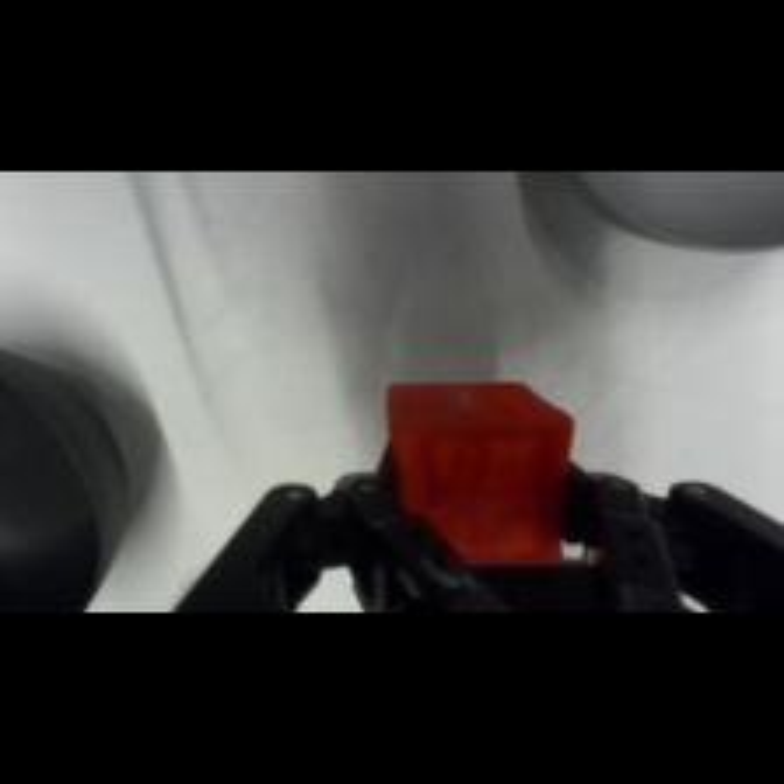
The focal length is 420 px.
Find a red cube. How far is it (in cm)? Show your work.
Position in the image: (477, 463)
Opposite edges: (397, 472), (565, 472)
Apparent size = 565 − 397 = 168 px
Actual size ≈ 5.2 cm
Distance = focal length × actual size ÷ apparent size = 420 × 5.2 ÷ 168 = 13.0 cm
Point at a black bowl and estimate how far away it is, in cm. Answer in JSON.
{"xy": [61, 474], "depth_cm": 25.6}
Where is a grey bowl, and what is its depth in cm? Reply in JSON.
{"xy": [673, 208], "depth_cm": 20.6}
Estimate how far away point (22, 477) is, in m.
0.256
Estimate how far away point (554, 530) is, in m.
0.133
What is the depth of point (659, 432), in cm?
23.9
